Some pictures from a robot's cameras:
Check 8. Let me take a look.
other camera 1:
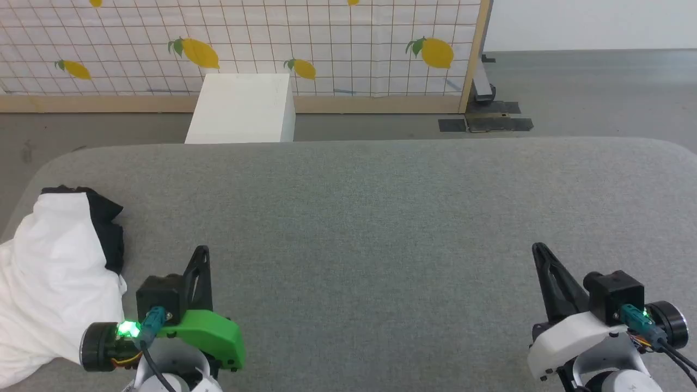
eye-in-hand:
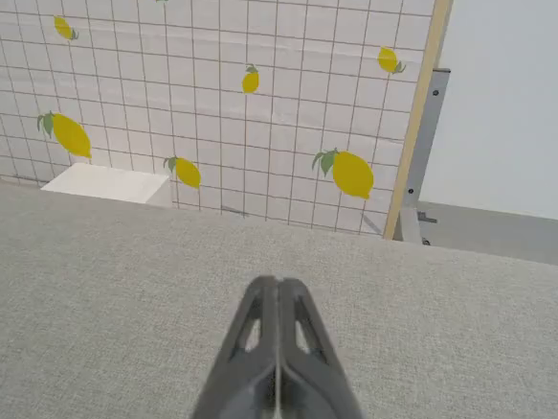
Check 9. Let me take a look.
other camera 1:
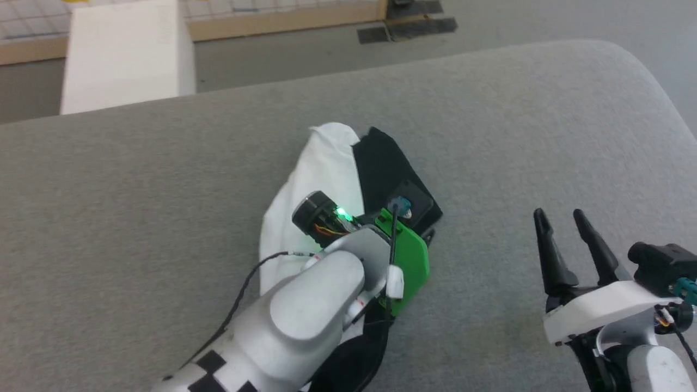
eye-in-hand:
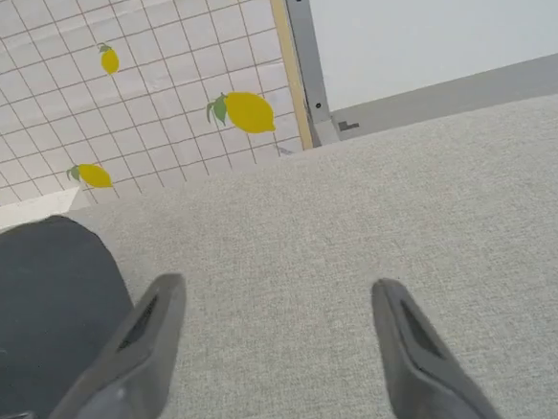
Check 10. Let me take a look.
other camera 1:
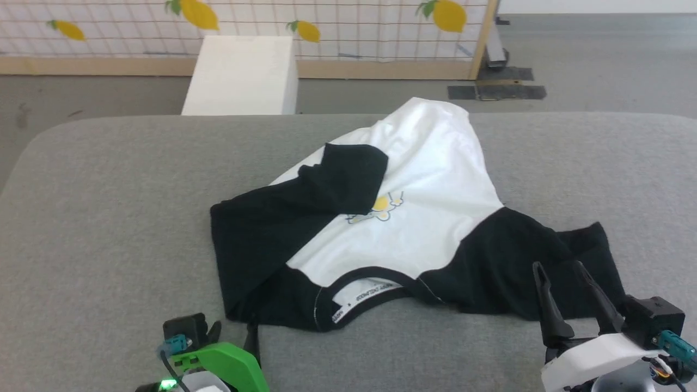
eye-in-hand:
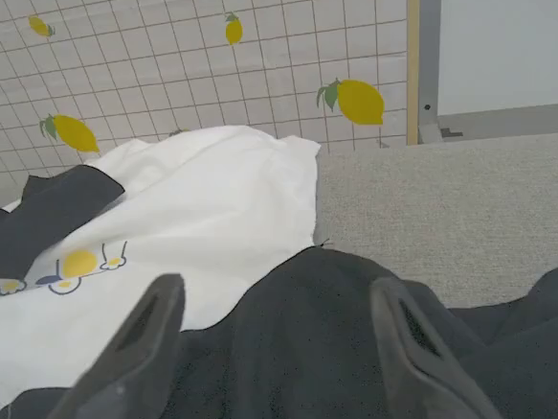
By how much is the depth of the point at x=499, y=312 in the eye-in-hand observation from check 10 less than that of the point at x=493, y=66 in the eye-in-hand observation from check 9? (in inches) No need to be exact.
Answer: 34
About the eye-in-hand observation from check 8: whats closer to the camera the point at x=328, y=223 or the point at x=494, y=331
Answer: point at x=494, y=331
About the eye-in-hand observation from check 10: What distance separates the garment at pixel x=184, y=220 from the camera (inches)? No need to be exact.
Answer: 13
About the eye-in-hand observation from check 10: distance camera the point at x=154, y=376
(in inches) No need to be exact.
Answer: 3
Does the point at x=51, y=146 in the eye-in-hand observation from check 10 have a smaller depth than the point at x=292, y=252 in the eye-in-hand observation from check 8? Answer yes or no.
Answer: no
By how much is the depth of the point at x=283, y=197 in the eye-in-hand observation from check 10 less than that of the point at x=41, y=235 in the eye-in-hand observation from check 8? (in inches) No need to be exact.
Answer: 2
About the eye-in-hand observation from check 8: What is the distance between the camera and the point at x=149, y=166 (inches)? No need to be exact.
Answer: 39
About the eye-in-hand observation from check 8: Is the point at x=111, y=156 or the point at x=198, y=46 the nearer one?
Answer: point at x=198, y=46
